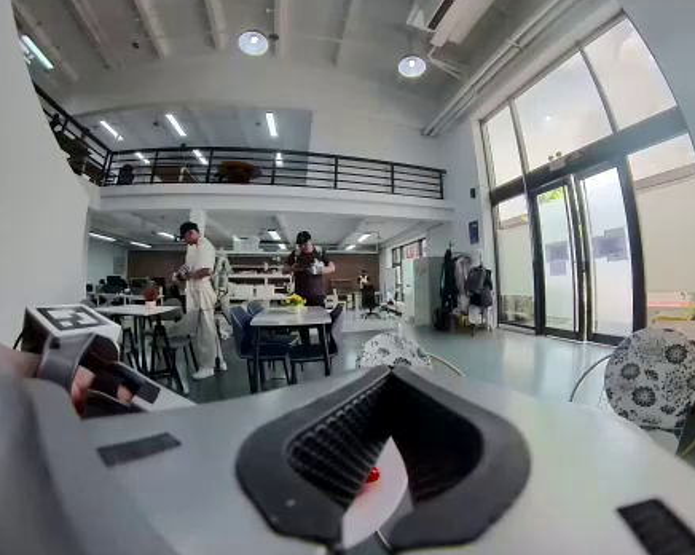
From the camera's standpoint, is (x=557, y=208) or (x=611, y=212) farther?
(x=557, y=208)

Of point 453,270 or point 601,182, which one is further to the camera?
point 453,270

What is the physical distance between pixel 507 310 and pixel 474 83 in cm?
414.1

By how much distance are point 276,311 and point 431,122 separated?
512.1 centimetres

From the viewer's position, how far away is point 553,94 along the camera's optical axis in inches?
84.86

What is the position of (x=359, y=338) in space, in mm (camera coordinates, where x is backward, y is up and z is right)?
(-4003, -1020, 183)

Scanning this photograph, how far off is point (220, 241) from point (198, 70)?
142.16 inches

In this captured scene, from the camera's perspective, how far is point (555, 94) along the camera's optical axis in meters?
2.133

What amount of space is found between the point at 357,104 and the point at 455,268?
393.5cm

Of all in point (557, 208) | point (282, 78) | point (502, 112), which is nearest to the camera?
point (557, 208)

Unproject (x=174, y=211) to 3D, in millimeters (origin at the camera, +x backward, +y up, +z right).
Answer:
(-4011, 1112, -3230)

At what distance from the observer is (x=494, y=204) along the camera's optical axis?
372.1cm

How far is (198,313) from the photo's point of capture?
2.376 metres

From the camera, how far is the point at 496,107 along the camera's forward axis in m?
3.328

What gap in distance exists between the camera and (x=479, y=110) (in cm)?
348.5

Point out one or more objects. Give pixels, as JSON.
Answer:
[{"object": "plate", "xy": [357, 507]}]

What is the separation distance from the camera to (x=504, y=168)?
344.4cm

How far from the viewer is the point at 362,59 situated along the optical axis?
12.246 ft
